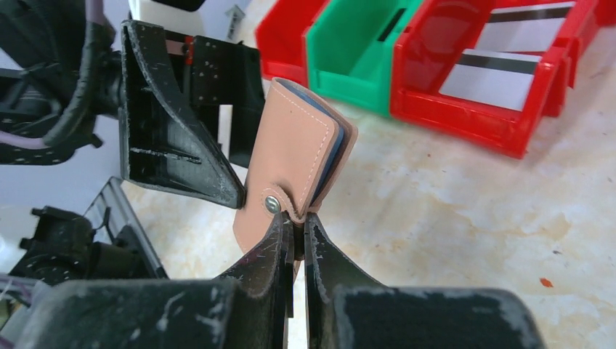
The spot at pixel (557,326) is 0.0 centimetres above the table.
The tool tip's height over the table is 15.2 centimetres.
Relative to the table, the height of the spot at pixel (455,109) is 4.4 centimetres.
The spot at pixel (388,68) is 6.5 centimetres above the table.
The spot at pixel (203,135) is 17.4 centimetres above the table.
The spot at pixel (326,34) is 6.7 centimetres above the table.
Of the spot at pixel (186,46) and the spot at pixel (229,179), the spot at pixel (229,179) is lower.
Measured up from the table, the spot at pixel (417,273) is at 0.0 centimetres.
